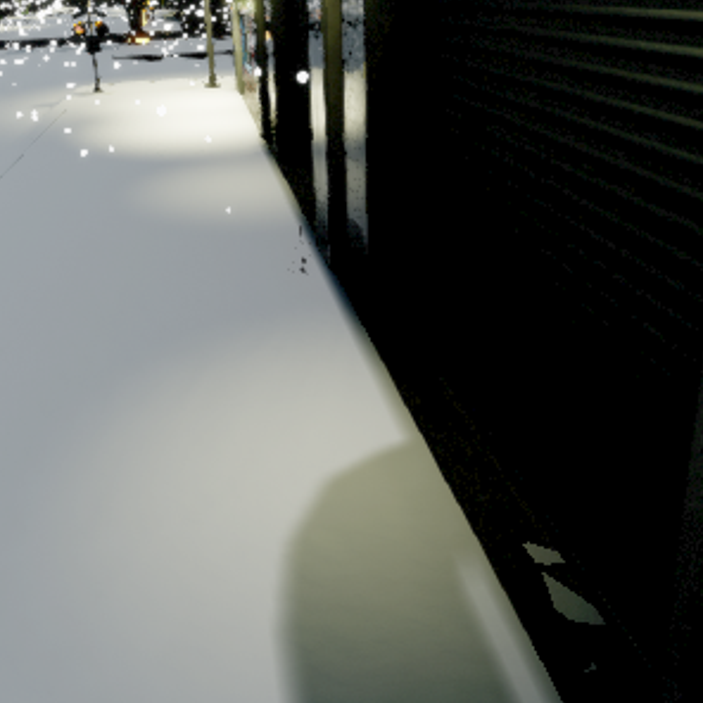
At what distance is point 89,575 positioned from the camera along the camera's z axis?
4536mm

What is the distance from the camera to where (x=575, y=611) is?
450 cm

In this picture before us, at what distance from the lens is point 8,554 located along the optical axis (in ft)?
15.4

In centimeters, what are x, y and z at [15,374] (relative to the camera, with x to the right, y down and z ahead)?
(-296, 17, 666)

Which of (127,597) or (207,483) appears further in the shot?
(207,483)

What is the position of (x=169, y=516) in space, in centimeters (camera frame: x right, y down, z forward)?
(-116, 100, 498)

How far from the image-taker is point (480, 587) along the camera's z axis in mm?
4455

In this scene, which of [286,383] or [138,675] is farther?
[286,383]

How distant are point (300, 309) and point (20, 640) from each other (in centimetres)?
426

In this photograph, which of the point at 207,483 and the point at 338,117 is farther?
the point at 338,117

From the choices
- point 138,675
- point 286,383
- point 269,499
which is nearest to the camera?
point 138,675

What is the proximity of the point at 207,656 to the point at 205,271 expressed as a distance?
5.42 m

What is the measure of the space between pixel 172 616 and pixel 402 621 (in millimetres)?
1213

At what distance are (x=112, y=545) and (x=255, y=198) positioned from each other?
25.3ft

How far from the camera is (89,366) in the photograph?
6.75 metres

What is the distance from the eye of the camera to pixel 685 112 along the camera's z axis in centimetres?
300

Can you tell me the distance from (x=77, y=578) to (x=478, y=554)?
2294mm

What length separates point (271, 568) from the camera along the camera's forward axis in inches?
181

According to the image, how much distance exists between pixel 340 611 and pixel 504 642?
33.3 inches

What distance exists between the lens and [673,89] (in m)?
3.04

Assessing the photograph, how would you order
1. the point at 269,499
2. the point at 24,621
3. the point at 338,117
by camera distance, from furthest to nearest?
the point at 338,117
the point at 269,499
the point at 24,621

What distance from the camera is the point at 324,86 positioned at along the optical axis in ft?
25.5

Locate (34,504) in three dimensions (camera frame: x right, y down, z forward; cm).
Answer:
(-208, 97, 510)
